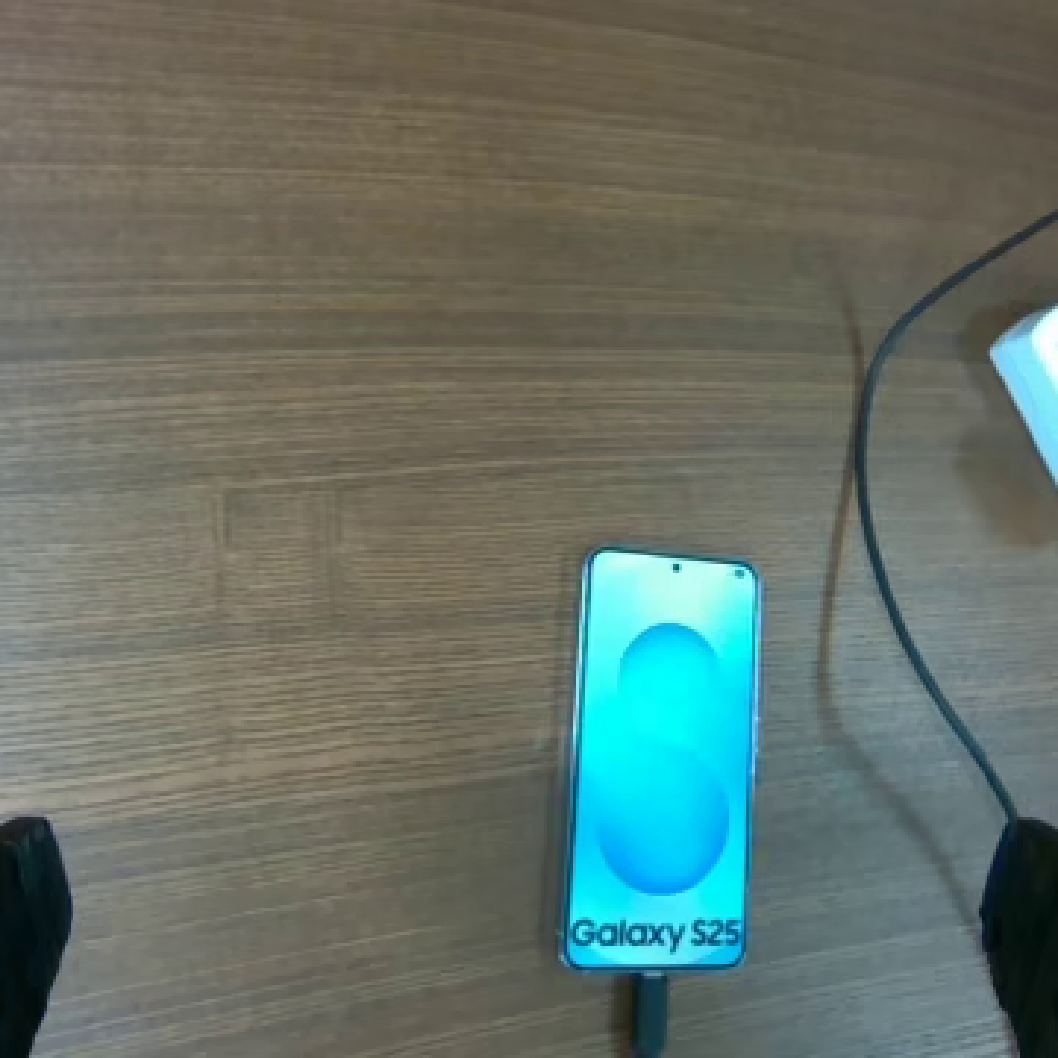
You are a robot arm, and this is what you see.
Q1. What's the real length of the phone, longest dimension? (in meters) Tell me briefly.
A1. About 0.144 m.

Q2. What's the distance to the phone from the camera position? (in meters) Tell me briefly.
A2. Around 0.332 m.

